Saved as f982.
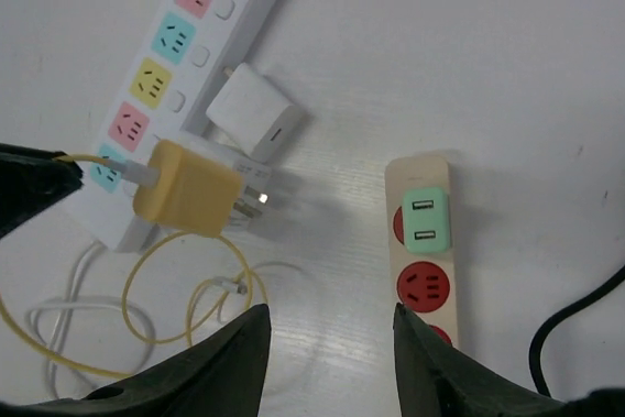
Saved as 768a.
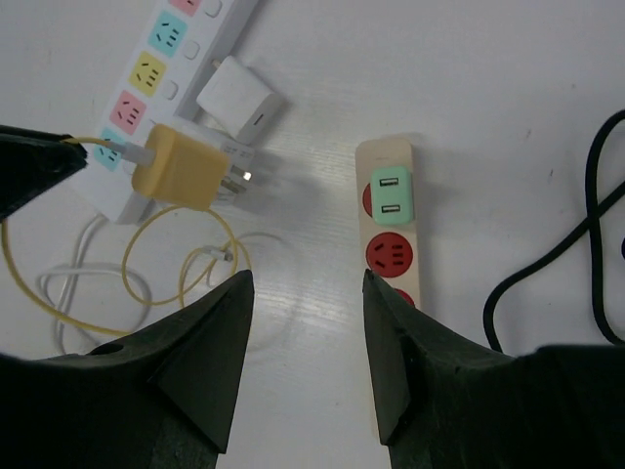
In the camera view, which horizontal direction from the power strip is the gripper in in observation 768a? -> right
